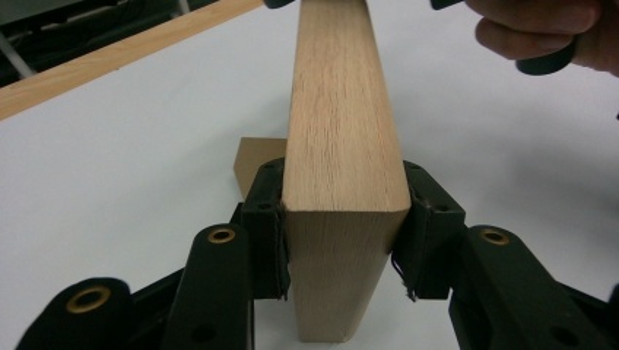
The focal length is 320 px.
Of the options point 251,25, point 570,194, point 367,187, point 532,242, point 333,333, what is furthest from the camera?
point 251,25

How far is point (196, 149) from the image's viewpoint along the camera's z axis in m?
0.245

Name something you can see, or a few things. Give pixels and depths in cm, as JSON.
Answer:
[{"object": "light wooden block", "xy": [343, 146], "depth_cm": 7.1}]

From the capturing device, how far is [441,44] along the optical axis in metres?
0.343

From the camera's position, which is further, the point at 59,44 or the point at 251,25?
the point at 59,44

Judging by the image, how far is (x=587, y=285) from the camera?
0.176 meters

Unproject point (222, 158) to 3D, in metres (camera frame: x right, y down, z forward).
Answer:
(-0.066, -0.013, 0.239)

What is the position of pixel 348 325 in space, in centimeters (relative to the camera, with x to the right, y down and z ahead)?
(1.6, 6.4, 13.4)

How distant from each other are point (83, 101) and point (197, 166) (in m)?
0.145

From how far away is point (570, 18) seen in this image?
5.51 inches

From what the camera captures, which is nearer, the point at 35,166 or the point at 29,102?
the point at 35,166

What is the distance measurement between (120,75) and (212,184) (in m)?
0.180

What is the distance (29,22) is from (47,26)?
8.1 centimetres

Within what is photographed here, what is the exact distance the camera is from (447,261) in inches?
2.68

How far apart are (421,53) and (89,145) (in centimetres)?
32.0

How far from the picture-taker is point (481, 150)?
0.242 m

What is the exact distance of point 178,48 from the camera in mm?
340

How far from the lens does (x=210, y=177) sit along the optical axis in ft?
0.746
